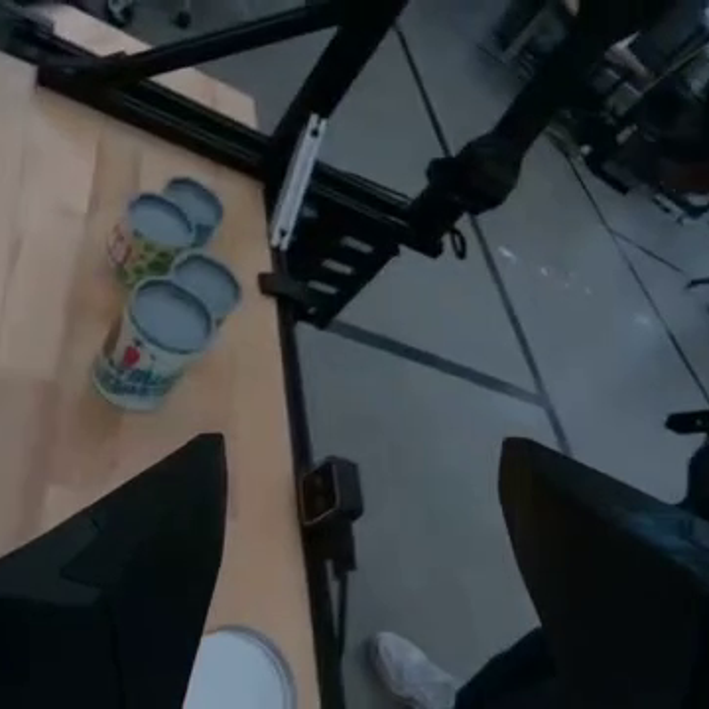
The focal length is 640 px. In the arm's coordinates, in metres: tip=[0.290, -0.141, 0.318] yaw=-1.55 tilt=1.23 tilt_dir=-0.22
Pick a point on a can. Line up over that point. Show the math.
Can: at (158, 341)
Going straight down, the gripper lands: below the picture
Gap right in the picture ≈ 0.010 m
Gap up in the picture ≈ 0.255 m
Picture right, in the arm's axes = (cos(yaw), sin(yaw)) = (cos(-1.55), sin(-1.55)) = (0.021, -1.000)
Picture up, in the arm's axes = (-sin(yaw), cos(yaw)) = (1.000, 0.021)
Move = gap right × picture right + gap up × picture up = 0.010 × (0.021, -1.000) + 0.255 × (1.000, 0.021) = (0.255, -0.005) m
Goal = tip + move = (0.290, -0.141) + (0.255, -0.005) = (0.545, -0.146) m
Length of the move = √(0.255² + (-0.005)²) = 0.255 m
Lined up already (within 0.02 m)? 0.255 ≥ 0.02, so no
